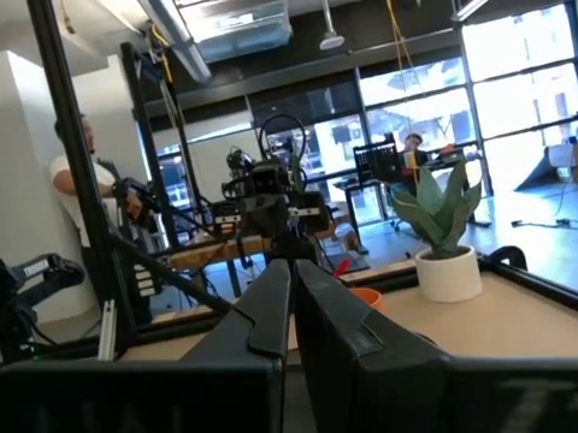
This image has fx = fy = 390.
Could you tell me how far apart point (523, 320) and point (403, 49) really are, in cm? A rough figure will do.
Best guess: 475 centimeters.

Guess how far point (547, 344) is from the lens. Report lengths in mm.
About 564 millimeters from the camera.

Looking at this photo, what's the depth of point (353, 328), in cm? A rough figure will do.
Maybe 7 centimeters.

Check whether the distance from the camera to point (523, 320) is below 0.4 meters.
nope

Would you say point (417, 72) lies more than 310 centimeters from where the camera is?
yep

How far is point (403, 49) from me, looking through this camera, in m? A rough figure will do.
4.75 meters.

